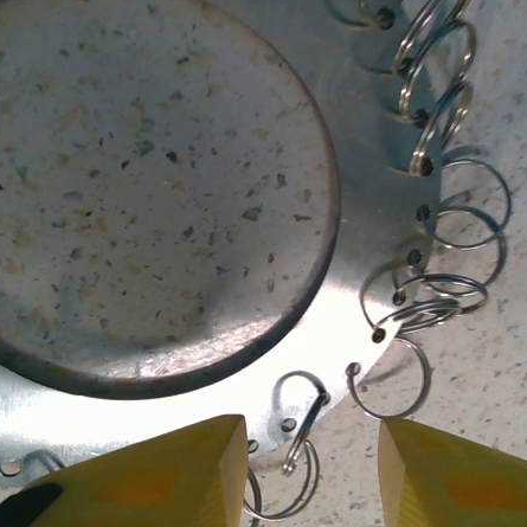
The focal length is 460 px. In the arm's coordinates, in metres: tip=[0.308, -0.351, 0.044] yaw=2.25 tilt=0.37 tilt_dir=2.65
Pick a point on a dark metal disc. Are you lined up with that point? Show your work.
Dark metal disc: pixel (372, 242)
Going straight down, the gripper lands at: (273, 367)
Error right in the image ≈ 0.026 m
Error up in the image ≈ 0.032 m
Image right, in the arm's axes = (cos(yaw), sin(yaw)) = (cos(2.25), sin(2.25)) = (-0.628, 0.778)
Image up, in the arm's axes = (-sin(yaw), cos(yaw)) = (-0.778, -0.628)
Move = error right * image right + error up * image up = 0.026 * (-0.628, 0.778) + 0.032 * (-0.778, -0.628) = (-0.041, 0.000) m
Goal = tip + move = (0.308, -0.351) + (-0.041, 0.000) = (0.267, -0.351) m
Length of the move = sqrt((-0.041)^2 + 0.000^2) = 0.041 m
Lined up (within 0.02 m)? 0.041 >= 0.02, so no
